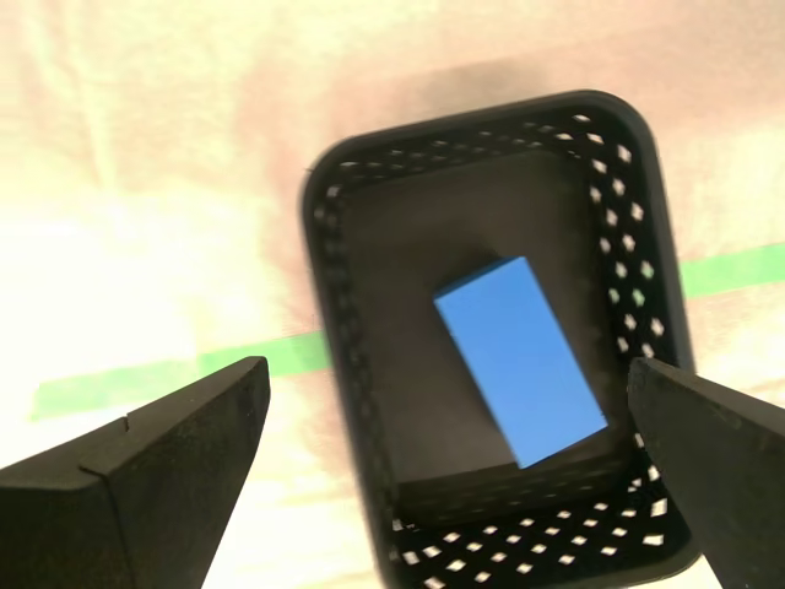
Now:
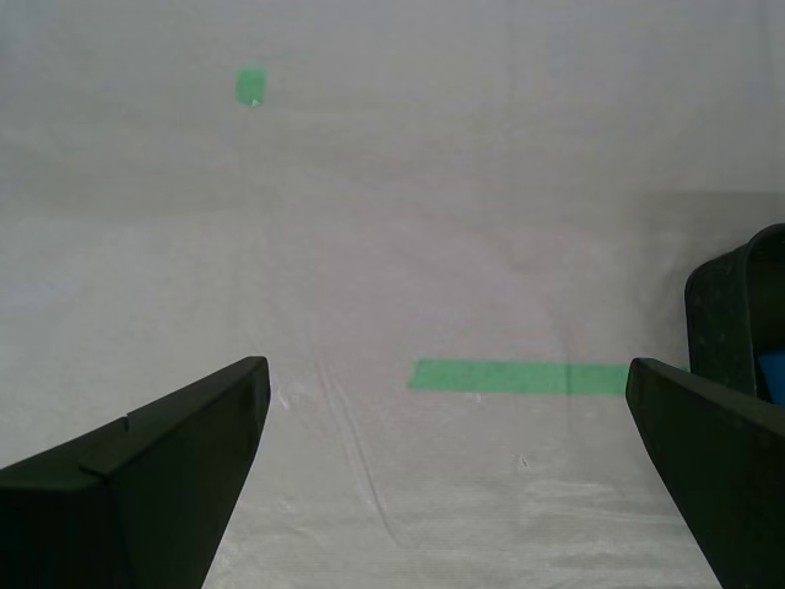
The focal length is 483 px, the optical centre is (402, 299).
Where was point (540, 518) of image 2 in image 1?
hidden
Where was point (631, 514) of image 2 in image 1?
[310, 506]
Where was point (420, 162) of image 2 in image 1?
out of view
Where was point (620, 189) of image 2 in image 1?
[232, 114]
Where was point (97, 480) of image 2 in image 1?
on the gripper
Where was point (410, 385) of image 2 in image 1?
[30, 416]
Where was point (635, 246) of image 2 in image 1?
[265, 186]
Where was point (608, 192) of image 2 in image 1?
[218, 121]
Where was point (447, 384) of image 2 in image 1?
[72, 405]
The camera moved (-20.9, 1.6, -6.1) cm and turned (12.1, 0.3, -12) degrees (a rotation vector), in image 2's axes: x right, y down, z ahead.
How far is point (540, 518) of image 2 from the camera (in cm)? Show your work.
In image 1: hidden, so can't triangulate
Depth by eye ≈ 27.8 cm
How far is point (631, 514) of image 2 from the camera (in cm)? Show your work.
In image 1: (310, 506)
Lens distortion: small
Corrected for the turn = (310, 506) rotated by (-12.1, -0.3, 12) degrees = (239, 612)
Disparity in x = 239 − 631 = -392 px
Pixels from centre = 239 − 402 = -163 px
Depth = (focal length × move right − pixels from centre × move ahead) ÷ disparity = (483 × (-20.9) − (-163) × (-6.1)) ÷ (-392) = (-10094.7 − 994.3) ÷ (-392) = -11089 ÷ (-392) = 28.3 cm
